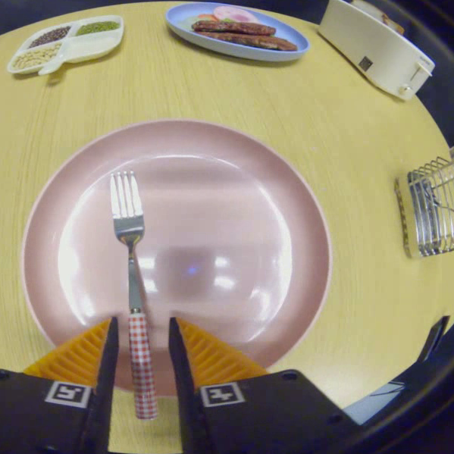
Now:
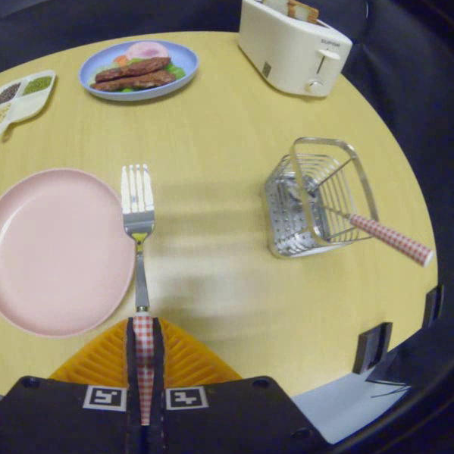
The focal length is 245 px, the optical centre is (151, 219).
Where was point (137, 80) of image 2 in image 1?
[253, 38]
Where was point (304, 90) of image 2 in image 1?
[397, 92]
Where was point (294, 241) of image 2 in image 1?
[429, 243]
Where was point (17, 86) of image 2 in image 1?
[66, 29]
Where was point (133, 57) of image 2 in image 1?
[224, 17]
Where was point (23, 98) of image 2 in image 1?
[80, 38]
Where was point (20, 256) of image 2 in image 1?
[100, 268]
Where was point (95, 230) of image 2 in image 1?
[248, 225]
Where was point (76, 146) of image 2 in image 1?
[184, 97]
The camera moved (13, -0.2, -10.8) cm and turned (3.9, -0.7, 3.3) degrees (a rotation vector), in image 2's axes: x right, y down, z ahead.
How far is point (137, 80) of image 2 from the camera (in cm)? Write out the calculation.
Match in image 1: (253, 38)
Lens distortion: too large to triangulate
Depth ≈ 30.7 cm
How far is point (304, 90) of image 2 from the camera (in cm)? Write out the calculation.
Match in image 1: (397, 92)
Lens distortion: too large to triangulate
Depth ≈ 28.3 cm
